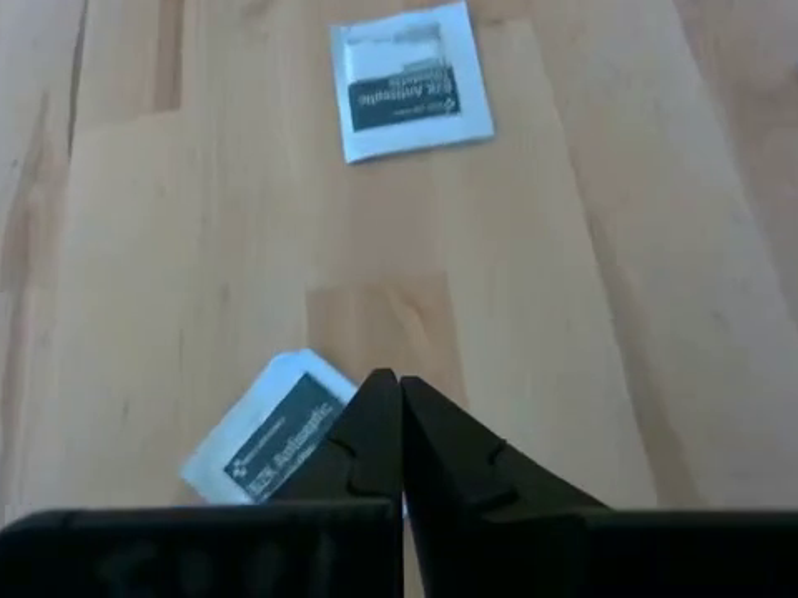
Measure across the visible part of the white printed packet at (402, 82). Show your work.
Physical size ≈ 5.0 cm
Opposite edges: (337, 94), (479, 69)
Size in the image = sqrt((479 - 337)^2 + (94 - 69)^2) = 144 px
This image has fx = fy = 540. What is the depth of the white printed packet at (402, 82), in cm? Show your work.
Distance from the camera = focal length * physical size / size in the image = 540 * 5.0 / 144 = 18.8 cm
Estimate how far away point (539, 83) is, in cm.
17.9
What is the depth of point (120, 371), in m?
0.17
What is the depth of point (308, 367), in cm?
15.9
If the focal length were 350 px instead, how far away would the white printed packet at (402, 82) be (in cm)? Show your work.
Distance from the camera = focal length * physical size / size in the image = 350 * 5.0 / 144 = 12.2 cm
